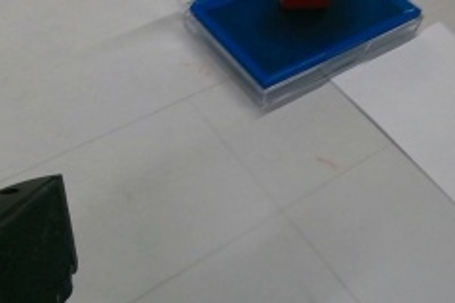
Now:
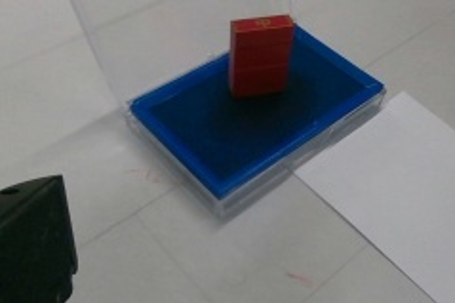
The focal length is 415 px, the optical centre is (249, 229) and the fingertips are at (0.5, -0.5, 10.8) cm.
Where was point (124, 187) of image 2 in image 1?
[179, 77]
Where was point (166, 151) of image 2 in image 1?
[219, 46]
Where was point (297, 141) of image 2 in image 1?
[337, 49]
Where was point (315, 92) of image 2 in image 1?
[356, 12]
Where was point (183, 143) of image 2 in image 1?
[235, 41]
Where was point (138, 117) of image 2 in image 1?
[196, 16]
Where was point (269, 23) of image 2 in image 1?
out of view
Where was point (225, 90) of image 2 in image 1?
[275, 1]
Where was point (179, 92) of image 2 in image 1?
out of view
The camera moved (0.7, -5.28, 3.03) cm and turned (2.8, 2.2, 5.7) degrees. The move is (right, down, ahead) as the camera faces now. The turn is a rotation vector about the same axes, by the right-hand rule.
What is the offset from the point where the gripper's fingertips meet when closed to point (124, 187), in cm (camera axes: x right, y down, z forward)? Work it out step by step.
In image 1: (179, 77)
Lens distortion: small
Corrected for the turn = (179, 77) rotated by (-2.8, -2.2, -5.7) degrees = (150, 107)
Shift in y = 107 − 187 = -80 px
Pixels from centre = 107 − 229 = -122 px
Depth = (focal length × move down − pixels from centre × move ahead) ÷ shift = (415 × (-5.28) − (-122) × 3.03) ÷ (-80) = (-2191.2 − (-369.66)) ÷ (-80) = -1821.54 ÷ (-80) = 22.8 cm
Right of the camera = (x − centre x) × depth ÷ focal length = (124 − 249) × 22.8 ÷ 415 = -6.9 cm
Down from the camera = (y − centre y) × depth ÷ focal length = (187 − 229) × 22.8 ÷ 415 = -2.3 cm
Offset = (right, down, depth) − fingertips = (-6.9, -2.3, 22.8) − (0.5, -0.5, 10.8) = (-7.4, -1.8, 12.0) cm
Is that point where the fingertips would close? no
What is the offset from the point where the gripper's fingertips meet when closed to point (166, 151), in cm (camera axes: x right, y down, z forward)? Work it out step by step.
In image 1: (219, 46)
Lens distortion: small
Corrected for the turn = (219, 46) rotated by (-2.8, -2.2, -5.7) degrees = (187, 74)
Shift in y = 74 − 151 = -77 px
Pixels from centre = 74 − 229 = -155 px
Depth = (focal length × move down − pixels from centre × move ahead) ÷ shift = (415 × (-5.28) − (-155) × 3.03) ÷ (-77) = (-2191.2 − (-469.65)) ÷ (-77) = -1721.55 ÷ (-77) = 22.4 cm
Right of the camera = (x − centre x) × depth ÷ focal length = (166 − 249) × 22.4 ÷ 415 = -4.5 cm
Down from the camera = (y − centre y) × depth ÷ focal length = (151 − 229) × 22.4 ÷ 415 = -4.2 cm
Offset = (right, down, depth) − fingertips = (-4.5, -4.2, 22.4) − (0.5, -0.5, 10.8) = (-5.0, -3.7, 11.6) cm
Is that point where the fingertips would close? no
